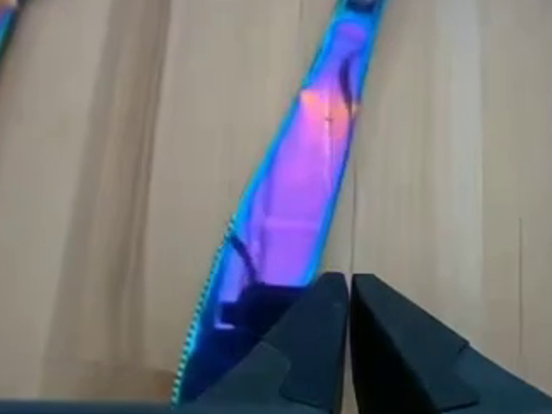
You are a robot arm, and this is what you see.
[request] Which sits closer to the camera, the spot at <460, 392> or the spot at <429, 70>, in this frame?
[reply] the spot at <460, 392>
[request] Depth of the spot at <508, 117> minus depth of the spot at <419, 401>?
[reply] 64 mm
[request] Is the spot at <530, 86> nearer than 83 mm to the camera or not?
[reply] no
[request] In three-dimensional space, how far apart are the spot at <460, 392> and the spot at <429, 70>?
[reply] 87 mm
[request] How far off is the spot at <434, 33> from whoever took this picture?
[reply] 132 mm
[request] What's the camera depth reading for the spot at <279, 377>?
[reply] 65 mm
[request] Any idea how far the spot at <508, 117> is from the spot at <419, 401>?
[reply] 86 mm
